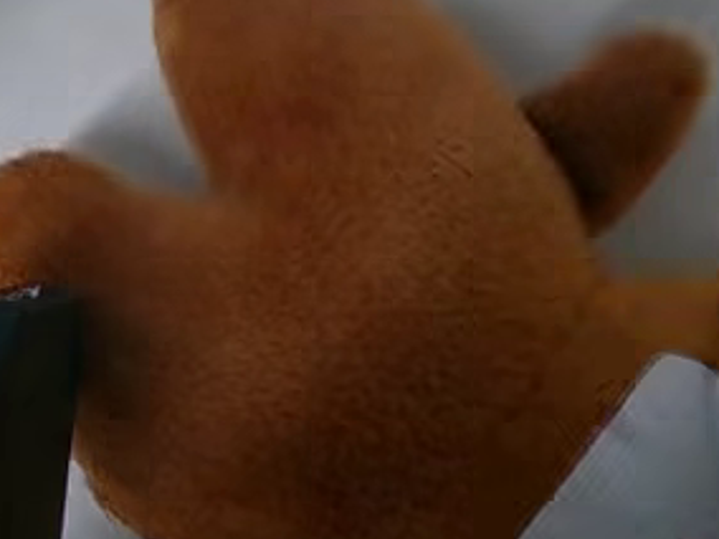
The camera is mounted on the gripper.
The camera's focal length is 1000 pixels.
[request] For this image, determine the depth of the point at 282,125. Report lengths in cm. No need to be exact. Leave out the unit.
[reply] 10
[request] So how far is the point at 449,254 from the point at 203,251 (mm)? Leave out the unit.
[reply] 24
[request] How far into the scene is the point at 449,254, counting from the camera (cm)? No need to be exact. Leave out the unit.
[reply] 9
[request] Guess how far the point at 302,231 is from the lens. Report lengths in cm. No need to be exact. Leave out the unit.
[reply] 10
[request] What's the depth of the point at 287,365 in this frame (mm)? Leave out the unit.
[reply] 92
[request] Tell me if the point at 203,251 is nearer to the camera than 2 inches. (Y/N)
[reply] N.
